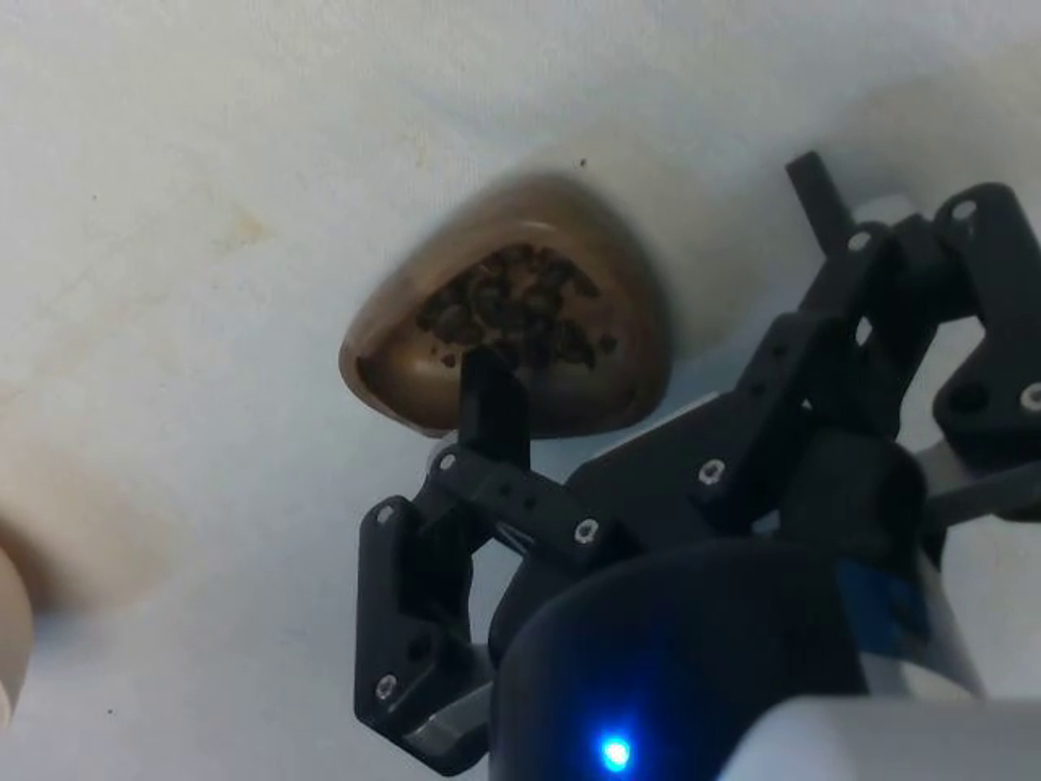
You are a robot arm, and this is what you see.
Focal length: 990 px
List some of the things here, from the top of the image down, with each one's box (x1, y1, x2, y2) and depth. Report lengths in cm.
1. brown ceramic bowl: [340, 176, 670, 438], 26.3 cm
2. dark brown coffee bean: [499, 242, 535, 268], 26.0 cm
3. dark brown coffee bean: [480, 251, 506, 275], 26.2 cm
4. dark brown coffee bean: [538, 255, 574, 290], 26.2 cm
5. dark brown coffee bean: [571, 267, 600, 298], 26.4 cm
6. dark brown coffee bean: [472, 278, 509, 329], 26.9 cm
7. dark brown coffee bean: [520, 285, 563, 319], 26.8 cm
8. dark brown coffee bean: [501, 301, 529, 335], 27.3 cm
9. dark brown coffee bean: [434, 304, 470, 343], 27.6 cm
10. dark brown coffee bean: [525, 311, 555, 337], 27.4 cm
11. dark brown coffee bean: [551, 319, 586, 356], 27.6 cm
12. dark brown coffee bean: [455, 321, 485, 347], 28.0 cm
13. dark brown coffee bean: [522, 337, 551, 371], 28.1 cm
14. dark brown coffee bean: [491, 340, 520, 371], 28.2 cm
15. dark brown coffee bean: [556, 343, 595, 369], 28.0 cm
16. beige cup: [0, 550, 33, 729], 37.5 cm

